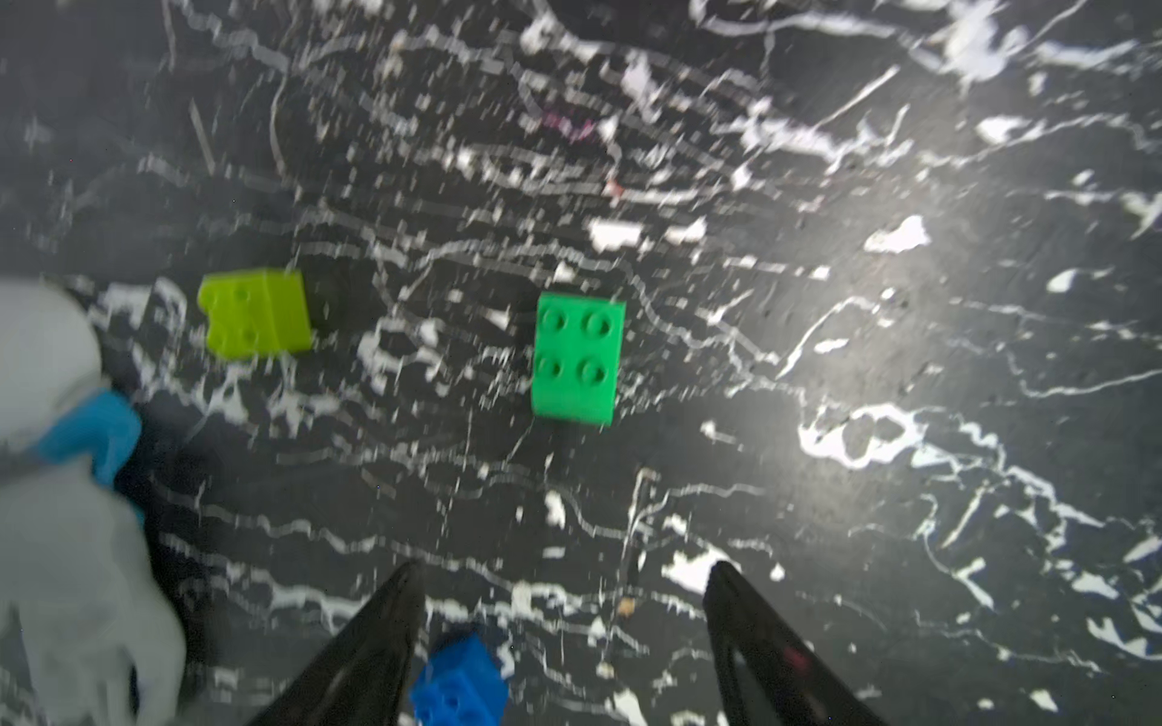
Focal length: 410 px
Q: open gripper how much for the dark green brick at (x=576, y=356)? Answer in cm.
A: ~3.1 centimeters
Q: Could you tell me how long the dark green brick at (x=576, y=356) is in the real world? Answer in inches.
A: ~1.8 inches
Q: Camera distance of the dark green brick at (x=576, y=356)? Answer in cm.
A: ~14.8 centimeters
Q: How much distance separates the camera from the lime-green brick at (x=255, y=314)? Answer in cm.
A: ~16.7 centimeters
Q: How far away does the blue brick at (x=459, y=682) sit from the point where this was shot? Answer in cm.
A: ~18.0 centimeters
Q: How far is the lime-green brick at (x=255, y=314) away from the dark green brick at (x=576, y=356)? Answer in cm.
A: ~13.4 centimeters
